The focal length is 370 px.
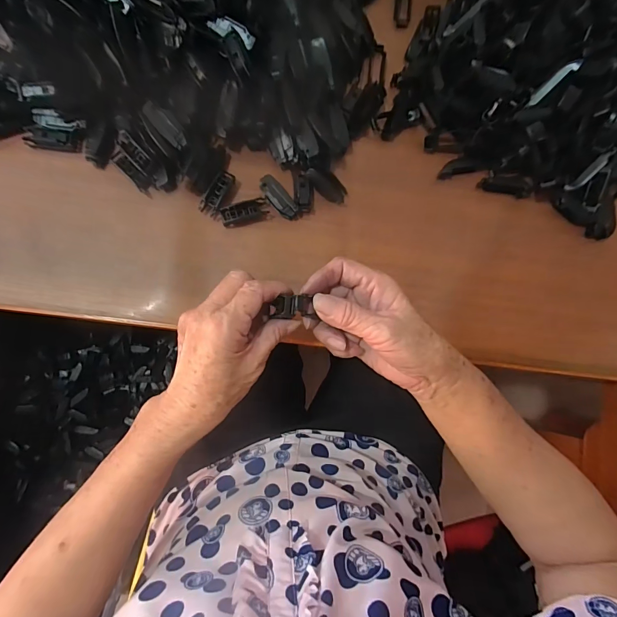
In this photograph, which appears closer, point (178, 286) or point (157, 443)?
point (157, 443)

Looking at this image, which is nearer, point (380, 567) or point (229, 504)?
point (380, 567)

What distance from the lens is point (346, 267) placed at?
29.5 cm

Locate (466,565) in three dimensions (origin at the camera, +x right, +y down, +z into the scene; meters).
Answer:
(0.249, 0.412, 0.614)

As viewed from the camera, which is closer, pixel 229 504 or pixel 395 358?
pixel 395 358

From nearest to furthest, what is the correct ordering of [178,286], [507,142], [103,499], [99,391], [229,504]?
[103,499], [229,504], [178,286], [507,142], [99,391]

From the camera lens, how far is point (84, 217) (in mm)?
368

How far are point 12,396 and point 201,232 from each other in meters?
0.730

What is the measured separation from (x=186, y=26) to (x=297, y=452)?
1.411 feet

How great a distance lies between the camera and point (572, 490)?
300 mm

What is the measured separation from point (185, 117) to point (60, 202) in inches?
6.03

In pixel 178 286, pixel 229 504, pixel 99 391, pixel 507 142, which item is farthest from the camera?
pixel 99 391

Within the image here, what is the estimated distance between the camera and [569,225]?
443 millimetres

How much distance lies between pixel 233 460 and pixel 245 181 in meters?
0.314

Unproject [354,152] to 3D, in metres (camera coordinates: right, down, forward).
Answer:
(0.048, -0.170, 0.416)

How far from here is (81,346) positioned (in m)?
0.892

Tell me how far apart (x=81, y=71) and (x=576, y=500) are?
0.553 m

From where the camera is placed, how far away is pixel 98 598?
0.277 metres

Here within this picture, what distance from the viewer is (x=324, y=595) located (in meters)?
0.238

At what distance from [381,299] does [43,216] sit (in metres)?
0.340

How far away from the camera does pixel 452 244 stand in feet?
1.378

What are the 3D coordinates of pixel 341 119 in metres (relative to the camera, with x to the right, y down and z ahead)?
(0.032, -0.198, 0.398)

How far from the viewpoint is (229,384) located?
0.267 metres
